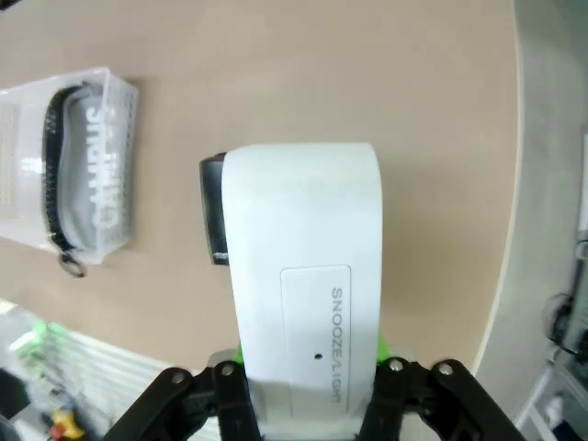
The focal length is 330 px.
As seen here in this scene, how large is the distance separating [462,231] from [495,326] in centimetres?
117.9

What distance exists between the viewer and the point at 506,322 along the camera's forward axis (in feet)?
3.889

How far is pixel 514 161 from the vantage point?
302mm

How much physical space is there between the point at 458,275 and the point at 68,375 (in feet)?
2.928

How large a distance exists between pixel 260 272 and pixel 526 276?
1434 mm

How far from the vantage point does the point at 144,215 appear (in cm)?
38.1

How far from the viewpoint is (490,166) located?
0.308 meters

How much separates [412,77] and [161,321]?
16.61 inches

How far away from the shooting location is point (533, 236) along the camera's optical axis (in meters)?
1.111

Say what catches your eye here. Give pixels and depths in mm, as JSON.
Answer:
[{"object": "box", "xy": [101, 175], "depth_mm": 308}, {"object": "stapler", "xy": [212, 214], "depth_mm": 319}]

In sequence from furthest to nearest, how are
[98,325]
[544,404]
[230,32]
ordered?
1. [544,404]
2. [98,325]
3. [230,32]

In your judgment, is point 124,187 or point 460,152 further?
point 124,187

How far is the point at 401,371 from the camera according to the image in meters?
0.112

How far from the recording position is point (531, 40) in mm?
952

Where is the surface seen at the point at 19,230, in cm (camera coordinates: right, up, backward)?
(-41.8, -0.4, -38.3)

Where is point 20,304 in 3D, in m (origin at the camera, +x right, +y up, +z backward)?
(-0.525, -0.148, -0.470)

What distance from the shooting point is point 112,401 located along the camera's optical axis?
25.24 inches

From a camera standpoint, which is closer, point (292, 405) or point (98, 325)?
point (292, 405)
